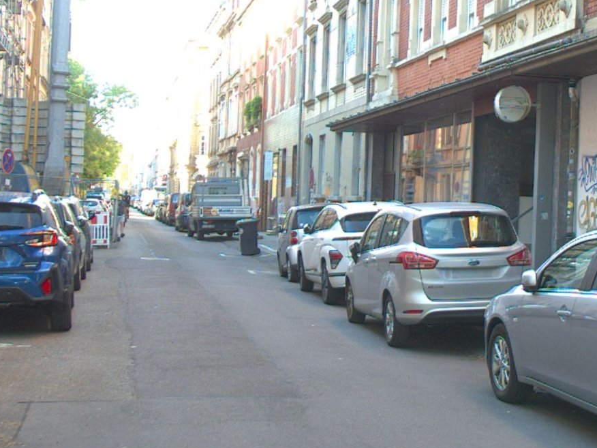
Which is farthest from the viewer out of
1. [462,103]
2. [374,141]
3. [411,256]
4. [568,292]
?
[374,141]

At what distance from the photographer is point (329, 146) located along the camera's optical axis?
38061 millimetres

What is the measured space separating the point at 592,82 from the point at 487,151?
457cm

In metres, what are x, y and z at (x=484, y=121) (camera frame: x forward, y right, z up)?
(21.16, 3.62, 1.89)

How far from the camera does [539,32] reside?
18.8 meters

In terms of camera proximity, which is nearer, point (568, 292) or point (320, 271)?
point (568, 292)

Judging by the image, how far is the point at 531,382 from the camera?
29.2 ft

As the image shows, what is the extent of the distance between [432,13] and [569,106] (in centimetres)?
881

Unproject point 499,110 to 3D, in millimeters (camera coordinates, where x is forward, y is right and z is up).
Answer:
(17536, 3239, 1734)

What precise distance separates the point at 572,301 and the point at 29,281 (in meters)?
6.58

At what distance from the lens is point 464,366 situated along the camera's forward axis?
11.3 metres

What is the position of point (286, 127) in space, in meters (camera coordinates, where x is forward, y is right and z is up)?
(47.73, -0.49, 3.96)

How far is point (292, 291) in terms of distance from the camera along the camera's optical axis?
20.5 metres

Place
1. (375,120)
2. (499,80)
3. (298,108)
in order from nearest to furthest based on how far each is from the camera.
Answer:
(499,80) → (375,120) → (298,108)

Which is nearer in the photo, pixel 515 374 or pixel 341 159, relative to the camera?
pixel 515 374

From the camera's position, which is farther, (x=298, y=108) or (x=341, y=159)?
(x=298, y=108)

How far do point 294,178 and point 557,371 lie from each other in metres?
37.9

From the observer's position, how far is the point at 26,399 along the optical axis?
28.7 feet

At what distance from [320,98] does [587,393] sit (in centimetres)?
3214

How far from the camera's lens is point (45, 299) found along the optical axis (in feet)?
40.6

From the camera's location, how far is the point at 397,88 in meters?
28.7

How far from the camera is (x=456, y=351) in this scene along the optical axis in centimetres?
1265

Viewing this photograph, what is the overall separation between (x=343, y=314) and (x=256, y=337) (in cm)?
375
